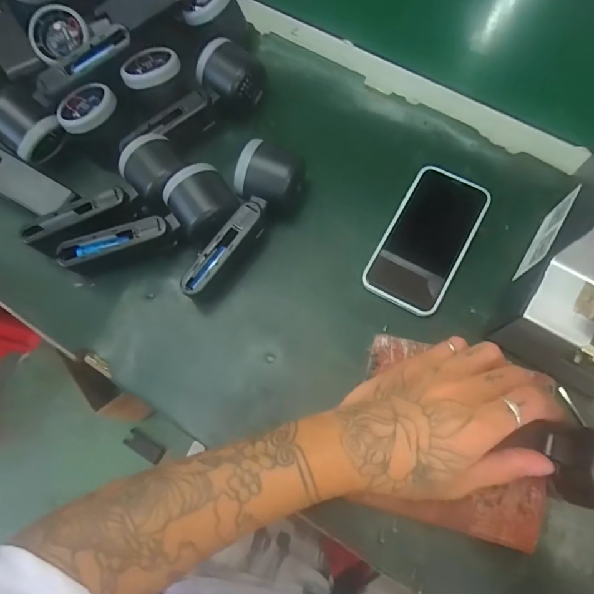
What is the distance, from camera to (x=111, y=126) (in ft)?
1.502

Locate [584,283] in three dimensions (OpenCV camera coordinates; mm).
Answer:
(214, -10, 329)

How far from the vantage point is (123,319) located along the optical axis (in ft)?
1.347

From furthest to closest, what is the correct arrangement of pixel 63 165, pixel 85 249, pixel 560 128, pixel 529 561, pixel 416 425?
1. pixel 560 128
2. pixel 63 165
3. pixel 85 249
4. pixel 529 561
5. pixel 416 425

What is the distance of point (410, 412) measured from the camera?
0.290 m

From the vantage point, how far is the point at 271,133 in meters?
0.470

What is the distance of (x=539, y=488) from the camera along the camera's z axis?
0.325 metres

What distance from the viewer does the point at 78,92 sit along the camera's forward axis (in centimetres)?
43.8

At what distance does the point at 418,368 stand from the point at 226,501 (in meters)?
0.161

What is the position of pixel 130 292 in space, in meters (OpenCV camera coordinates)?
(-0.162, -0.004, 0.430)

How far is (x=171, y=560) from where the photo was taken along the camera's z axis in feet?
0.957

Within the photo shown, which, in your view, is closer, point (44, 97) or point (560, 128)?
point (44, 97)

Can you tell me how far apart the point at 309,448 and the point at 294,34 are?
458 millimetres

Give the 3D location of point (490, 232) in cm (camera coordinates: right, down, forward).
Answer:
(18.5, -6.2, 42.6)

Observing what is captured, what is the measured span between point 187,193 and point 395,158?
0.697 feet

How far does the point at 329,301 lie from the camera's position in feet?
1.356

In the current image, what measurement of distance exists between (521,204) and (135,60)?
1.343ft

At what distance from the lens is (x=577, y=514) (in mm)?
350

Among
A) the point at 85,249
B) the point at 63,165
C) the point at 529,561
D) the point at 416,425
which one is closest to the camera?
the point at 416,425

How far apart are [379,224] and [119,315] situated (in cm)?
26.2

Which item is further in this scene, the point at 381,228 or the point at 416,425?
the point at 381,228

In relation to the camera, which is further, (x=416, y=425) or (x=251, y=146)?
(x=251, y=146)

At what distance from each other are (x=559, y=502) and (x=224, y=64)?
49.7 centimetres
